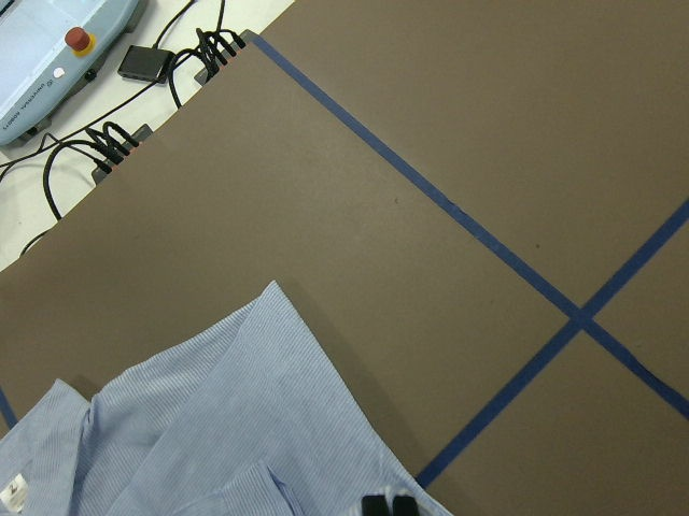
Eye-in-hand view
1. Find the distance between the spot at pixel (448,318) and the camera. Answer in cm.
37.7 centimeters
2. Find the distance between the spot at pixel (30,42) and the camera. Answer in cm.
69.7 centimeters
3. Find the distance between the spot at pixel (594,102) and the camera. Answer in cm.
40.4 centimeters
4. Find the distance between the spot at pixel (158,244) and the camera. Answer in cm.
45.8 centimeters
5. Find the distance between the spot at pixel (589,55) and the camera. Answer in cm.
41.8 centimeters
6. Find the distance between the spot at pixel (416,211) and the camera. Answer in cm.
41.0 centimeters
